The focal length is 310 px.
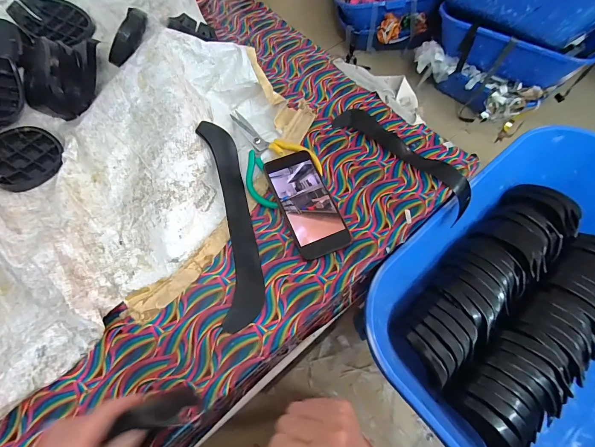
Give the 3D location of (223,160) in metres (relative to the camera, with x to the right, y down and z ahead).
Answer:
(-0.114, -0.095, 0.479)

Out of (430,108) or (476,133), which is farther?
(430,108)

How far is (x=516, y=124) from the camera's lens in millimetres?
1427

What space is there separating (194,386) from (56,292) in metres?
0.20

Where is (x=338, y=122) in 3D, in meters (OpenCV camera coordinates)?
(0.072, -0.176, 0.550)

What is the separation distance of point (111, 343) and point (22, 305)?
0.447 ft

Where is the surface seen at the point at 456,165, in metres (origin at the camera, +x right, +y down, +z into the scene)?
(0.250, -0.091, 0.495)

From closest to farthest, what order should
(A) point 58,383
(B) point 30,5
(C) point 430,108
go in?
(A) point 58,383, (B) point 30,5, (C) point 430,108

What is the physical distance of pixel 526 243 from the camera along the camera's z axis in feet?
1.86

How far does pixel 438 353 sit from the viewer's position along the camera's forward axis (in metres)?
0.50

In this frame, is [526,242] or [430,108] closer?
[526,242]

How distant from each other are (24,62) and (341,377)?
1067 mm

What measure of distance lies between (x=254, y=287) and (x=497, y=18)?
149.0cm

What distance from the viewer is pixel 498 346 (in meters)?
0.51

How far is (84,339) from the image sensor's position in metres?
0.39

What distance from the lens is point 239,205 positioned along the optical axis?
46.6cm

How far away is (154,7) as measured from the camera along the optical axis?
0.58 metres

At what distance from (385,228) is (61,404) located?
0.46 m

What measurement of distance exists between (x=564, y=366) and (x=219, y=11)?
0.94m

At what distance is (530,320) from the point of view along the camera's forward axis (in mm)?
531

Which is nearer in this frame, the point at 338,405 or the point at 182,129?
the point at 338,405

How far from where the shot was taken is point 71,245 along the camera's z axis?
1.334 ft

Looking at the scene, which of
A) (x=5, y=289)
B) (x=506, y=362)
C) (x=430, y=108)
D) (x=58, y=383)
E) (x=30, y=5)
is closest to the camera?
(x=58, y=383)
